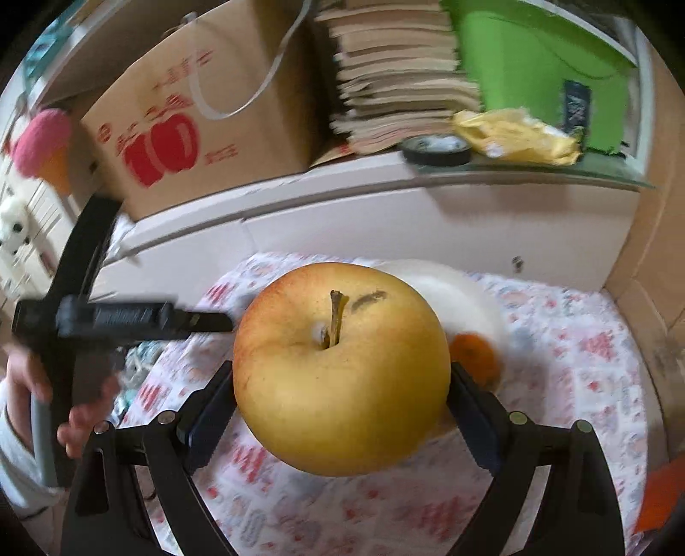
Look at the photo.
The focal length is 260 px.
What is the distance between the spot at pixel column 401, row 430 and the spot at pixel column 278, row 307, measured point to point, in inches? roughly 2.4 inches
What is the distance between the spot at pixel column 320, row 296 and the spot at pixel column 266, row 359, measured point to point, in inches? roughly 1.2 inches
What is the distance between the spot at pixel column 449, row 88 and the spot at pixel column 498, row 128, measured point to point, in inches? roughly 4.7 inches
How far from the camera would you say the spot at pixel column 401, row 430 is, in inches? roughly 2.8 inches
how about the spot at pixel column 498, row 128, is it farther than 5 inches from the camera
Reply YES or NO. YES
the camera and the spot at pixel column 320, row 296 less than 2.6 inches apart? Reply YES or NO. NO
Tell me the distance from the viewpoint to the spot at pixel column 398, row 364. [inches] roughly 2.9 inches
